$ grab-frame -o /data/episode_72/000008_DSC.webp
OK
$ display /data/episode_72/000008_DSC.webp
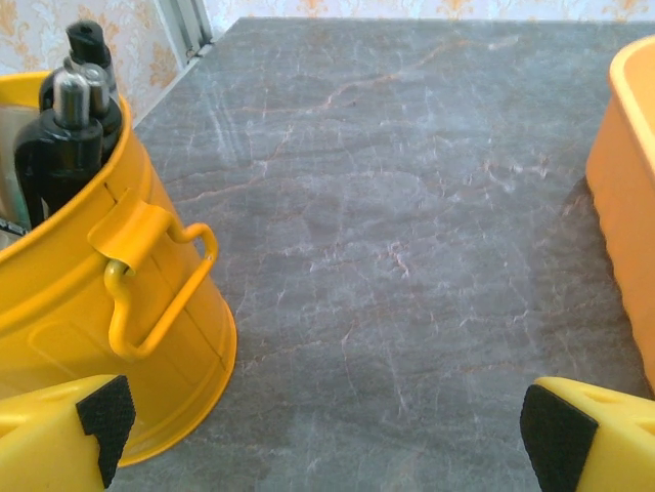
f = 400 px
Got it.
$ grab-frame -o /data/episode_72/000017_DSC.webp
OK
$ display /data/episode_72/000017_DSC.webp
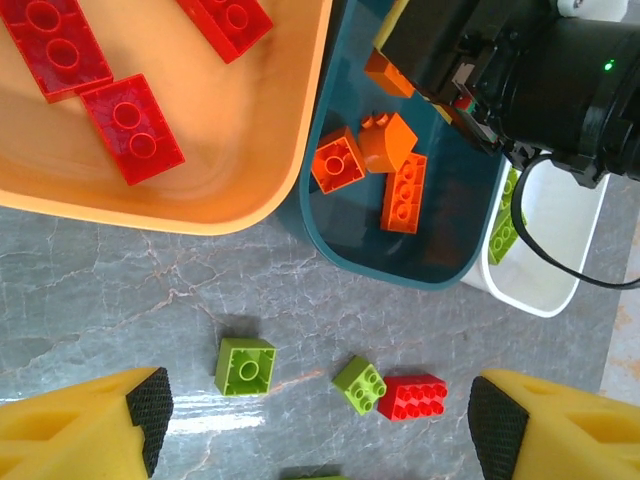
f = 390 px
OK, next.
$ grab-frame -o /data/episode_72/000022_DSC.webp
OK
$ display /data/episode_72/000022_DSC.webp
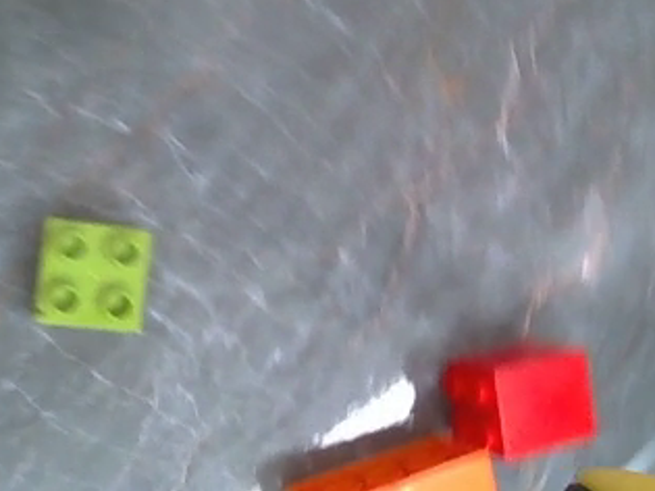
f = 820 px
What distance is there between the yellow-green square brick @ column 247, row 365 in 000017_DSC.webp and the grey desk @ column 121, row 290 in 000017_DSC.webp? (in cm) 9
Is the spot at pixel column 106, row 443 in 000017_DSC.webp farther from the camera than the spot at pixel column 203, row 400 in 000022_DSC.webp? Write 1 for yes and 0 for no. 0
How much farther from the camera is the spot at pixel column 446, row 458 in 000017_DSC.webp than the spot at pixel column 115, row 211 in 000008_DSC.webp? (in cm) 31
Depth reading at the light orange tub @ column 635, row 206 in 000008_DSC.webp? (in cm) 16
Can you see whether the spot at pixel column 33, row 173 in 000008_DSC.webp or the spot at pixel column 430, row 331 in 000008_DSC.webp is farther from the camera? spot at pixel column 430, row 331 in 000008_DSC.webp
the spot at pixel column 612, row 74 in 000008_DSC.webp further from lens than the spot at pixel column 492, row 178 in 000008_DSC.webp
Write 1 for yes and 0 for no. 0
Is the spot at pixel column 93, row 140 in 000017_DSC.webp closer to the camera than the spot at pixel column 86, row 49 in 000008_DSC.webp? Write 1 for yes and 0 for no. 0
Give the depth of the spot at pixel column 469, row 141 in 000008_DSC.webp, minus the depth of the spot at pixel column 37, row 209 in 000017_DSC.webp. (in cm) 12
